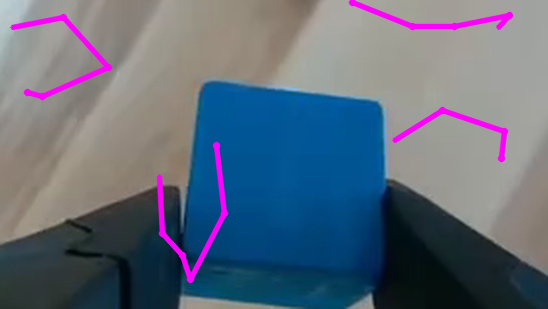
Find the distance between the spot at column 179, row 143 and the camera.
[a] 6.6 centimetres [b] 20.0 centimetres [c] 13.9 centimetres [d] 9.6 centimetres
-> b
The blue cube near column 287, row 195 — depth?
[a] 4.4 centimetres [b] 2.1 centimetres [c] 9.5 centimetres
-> c
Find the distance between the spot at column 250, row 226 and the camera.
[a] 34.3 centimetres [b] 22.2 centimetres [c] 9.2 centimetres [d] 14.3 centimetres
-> c
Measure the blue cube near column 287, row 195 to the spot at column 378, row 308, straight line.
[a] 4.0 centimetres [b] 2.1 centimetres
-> b
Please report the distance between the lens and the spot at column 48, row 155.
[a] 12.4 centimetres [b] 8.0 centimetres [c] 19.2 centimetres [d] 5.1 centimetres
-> c
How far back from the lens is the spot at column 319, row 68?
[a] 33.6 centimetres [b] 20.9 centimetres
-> b
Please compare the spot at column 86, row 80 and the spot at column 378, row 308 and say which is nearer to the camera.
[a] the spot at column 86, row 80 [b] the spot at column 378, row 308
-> b
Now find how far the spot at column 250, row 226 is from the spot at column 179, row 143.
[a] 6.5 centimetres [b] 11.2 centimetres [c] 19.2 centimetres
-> b
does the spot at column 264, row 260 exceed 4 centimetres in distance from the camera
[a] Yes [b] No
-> a
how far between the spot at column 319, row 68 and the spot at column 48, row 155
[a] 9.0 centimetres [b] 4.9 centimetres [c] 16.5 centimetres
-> a
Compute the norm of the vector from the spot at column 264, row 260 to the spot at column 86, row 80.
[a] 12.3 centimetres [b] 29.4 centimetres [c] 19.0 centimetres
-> a
